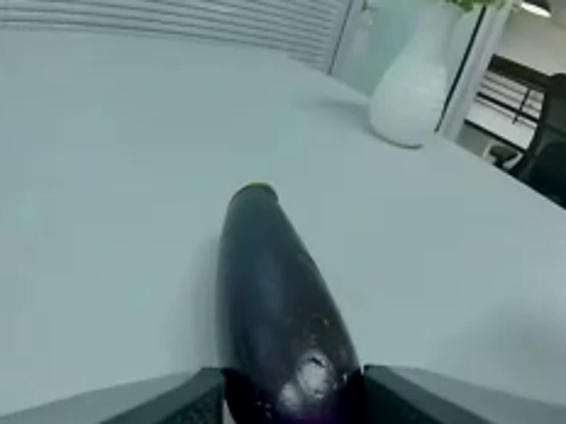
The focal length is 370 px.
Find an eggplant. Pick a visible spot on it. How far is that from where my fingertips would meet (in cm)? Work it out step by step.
Where the fingertips would meet: at (330, 361), depth: about 11.0 cm
Eggplant: at (267, 281), depth: about 11.1 cm
Ahead = object depth - fingertip depth = 11.1 - 11.0 = 0.1 cm
Right of the fingertips: about -2.0 cm
Down from the fingertips: about -2.6 cm
Straight-line distance = sqrt(ahead^2 + right^2 + down^2) = sqrt(0.1^2 + (-2.0)^2 + (-2.6)^2) = 3.3 cm
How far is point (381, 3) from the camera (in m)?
1.190
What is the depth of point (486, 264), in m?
0.295
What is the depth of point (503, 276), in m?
0.285
